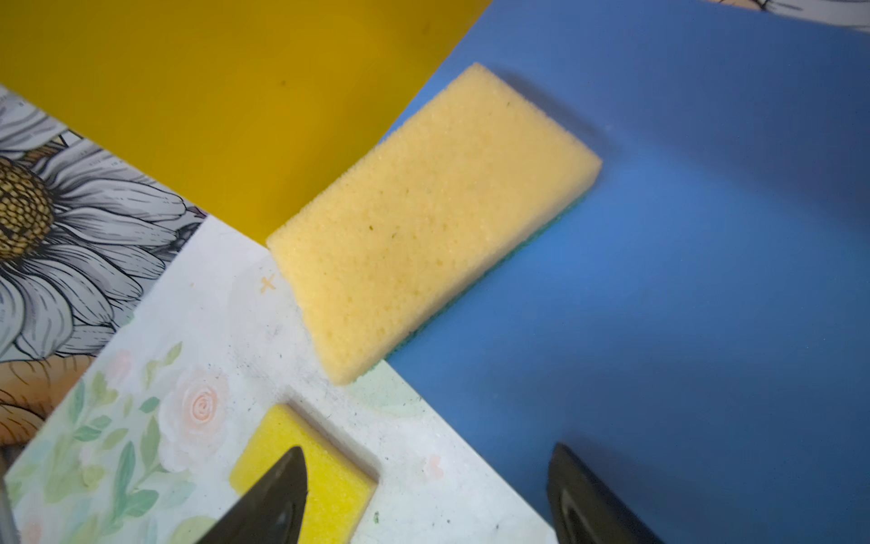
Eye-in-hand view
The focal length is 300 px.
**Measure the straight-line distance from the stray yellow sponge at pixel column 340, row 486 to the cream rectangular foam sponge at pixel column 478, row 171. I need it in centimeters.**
around 23.6 centimetres

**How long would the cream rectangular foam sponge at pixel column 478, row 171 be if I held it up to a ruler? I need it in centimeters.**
around 11.7 centimetres

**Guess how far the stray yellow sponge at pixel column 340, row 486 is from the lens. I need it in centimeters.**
around 23.5 centimetres

